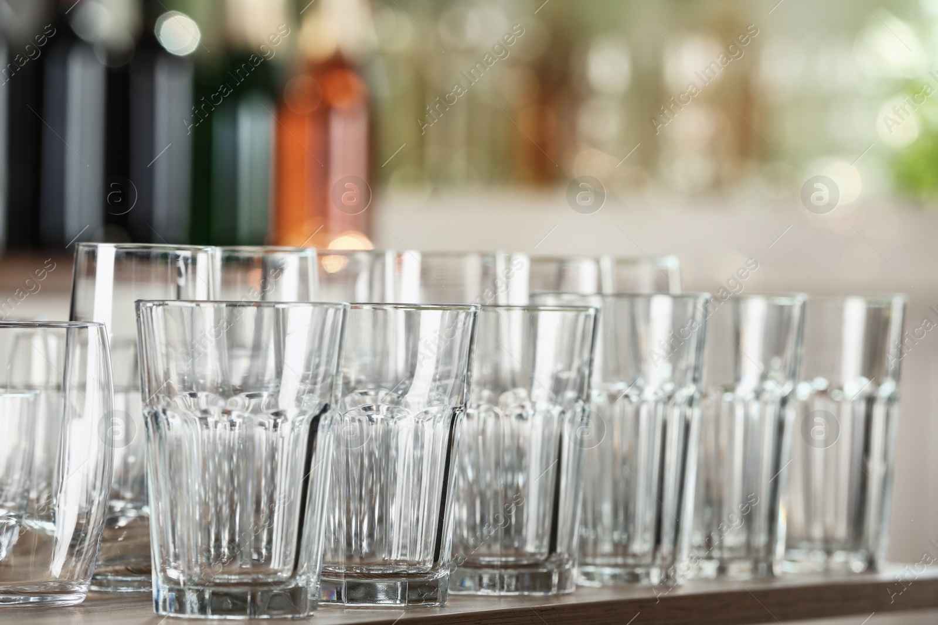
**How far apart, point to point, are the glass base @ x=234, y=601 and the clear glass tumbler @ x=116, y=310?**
Roughly 0.162m.

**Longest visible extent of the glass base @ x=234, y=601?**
Looks like 0.062m.

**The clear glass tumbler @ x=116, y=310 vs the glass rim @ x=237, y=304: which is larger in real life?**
Larger one: the clear glass tumbler.

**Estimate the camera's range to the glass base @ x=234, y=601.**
About 0.667m from the camera.

